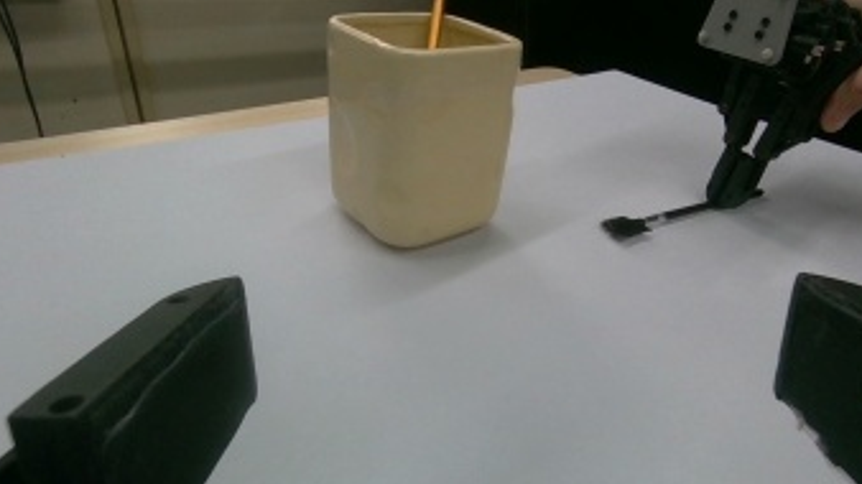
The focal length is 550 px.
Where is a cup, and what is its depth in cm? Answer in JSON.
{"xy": [424, 126], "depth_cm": 26.3}
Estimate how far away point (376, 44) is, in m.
0.250
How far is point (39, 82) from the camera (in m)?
1.173
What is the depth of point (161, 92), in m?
1.362
